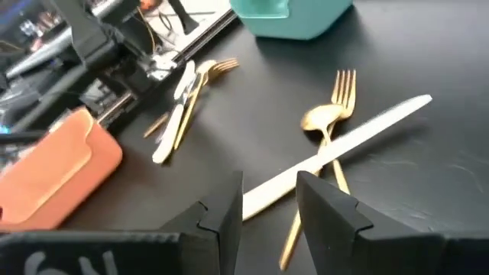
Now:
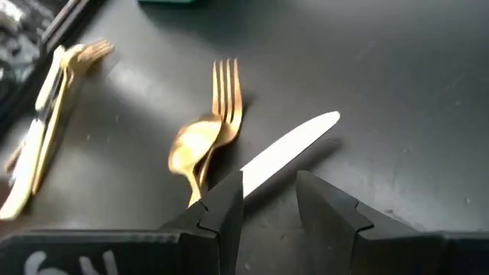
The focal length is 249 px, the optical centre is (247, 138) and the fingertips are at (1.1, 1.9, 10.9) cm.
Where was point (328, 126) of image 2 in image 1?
[420, 105]
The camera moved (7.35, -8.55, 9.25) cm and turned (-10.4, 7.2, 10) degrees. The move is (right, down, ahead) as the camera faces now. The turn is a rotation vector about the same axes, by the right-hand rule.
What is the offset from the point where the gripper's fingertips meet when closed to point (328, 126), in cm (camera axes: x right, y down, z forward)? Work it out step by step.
In image 1: (420, 105)
Lens distortion: small
Without the rotation = (420, 105) rotated by (10.4, -7.2, -10) degrees = (373, 35)
Disparity in y = 35 - 126 = -91 px
Pixels from centre = 35 - 138 = -103 px
Depth = (focal length * move down - pixels from centre * move ahead) / disparity = (249 * (-8.55) - (-103) * 9.25) / (-91) = (-2128.95 - (-952.75)) / (-91) = -1176.2 / (-91) = 12.9 cm
Right of the camera = (x - centre x) * depth / focal length = (328 - 247) * 12.9 / 249 = 4.2 cm
Down from the camera = (y - centre y) * depth / focal length = (126 - 138) * 12.9 / 249 = -0.6 cm
Offset = (right, down, depth) - fingertips = (4.2, -0.6, 12.9) - (1.1, 1.9, 10.9) = (3.1, -2.5, 2.0) cm
Between the fingers? no
